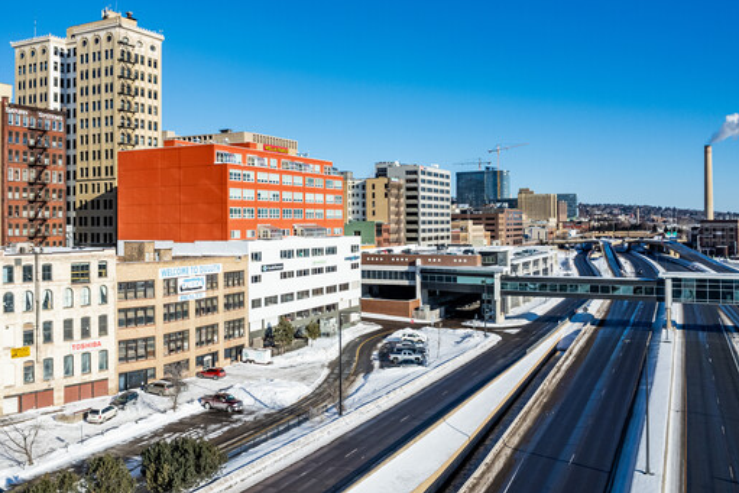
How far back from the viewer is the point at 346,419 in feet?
178

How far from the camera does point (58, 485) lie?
35.0m

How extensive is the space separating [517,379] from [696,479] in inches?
1014

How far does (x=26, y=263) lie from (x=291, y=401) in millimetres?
29093

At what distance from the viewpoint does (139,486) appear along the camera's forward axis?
4338cm

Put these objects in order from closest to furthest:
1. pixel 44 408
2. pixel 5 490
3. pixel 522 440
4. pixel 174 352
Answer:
1. pixel 5 490
2. pixel 522 440
3. pixel 44 408
4. pixel 174 352

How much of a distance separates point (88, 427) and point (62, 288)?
1445 cm

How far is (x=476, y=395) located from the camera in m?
62.9

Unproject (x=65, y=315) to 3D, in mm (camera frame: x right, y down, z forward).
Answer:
(-30308, 6914, 63248)

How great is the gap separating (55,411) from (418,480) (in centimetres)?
3839

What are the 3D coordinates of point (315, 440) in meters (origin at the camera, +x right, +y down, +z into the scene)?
(-4.22, 15.29, 50.14)

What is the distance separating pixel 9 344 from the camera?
5940 centimetres

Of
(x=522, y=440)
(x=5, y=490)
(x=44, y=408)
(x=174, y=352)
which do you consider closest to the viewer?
(x=5, y=490)

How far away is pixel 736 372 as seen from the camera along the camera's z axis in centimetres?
7553

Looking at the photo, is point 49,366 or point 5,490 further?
point 49,366

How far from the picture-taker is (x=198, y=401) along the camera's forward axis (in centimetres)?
6420

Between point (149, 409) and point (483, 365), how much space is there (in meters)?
39.8

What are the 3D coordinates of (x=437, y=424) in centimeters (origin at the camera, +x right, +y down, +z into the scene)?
(574, 1500, 5345)

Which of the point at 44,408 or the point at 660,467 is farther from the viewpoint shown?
the point at 44,408

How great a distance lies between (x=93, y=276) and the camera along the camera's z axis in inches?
2573

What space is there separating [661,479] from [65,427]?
1935 inches

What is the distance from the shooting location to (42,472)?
154ft
